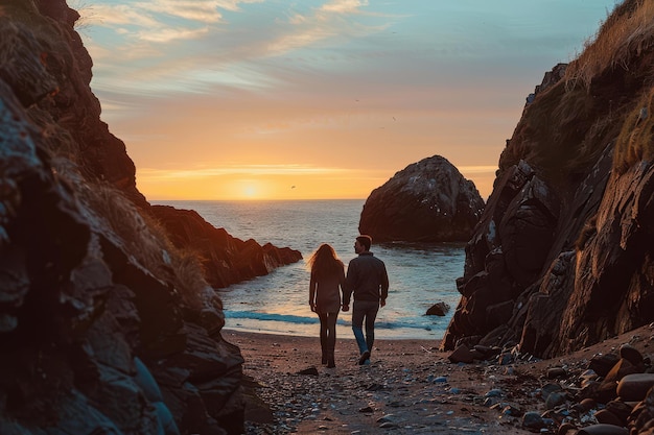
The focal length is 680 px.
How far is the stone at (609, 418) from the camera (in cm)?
754.7
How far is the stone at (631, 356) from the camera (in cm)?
853.1
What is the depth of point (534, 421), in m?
8.06
